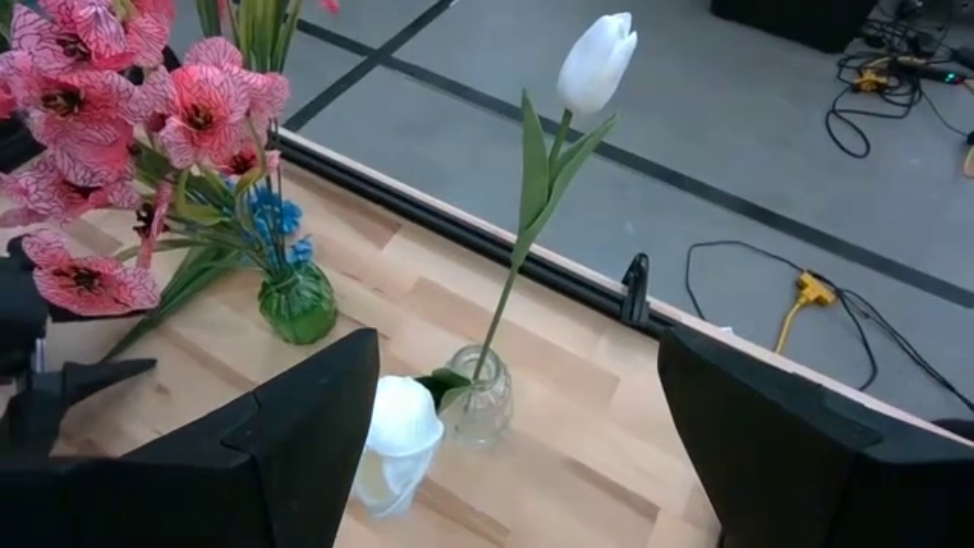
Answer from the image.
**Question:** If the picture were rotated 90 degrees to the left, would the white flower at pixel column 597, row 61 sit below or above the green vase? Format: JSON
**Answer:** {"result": "above"}

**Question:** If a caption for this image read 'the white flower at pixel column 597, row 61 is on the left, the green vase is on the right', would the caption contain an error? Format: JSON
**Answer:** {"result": "yes"}

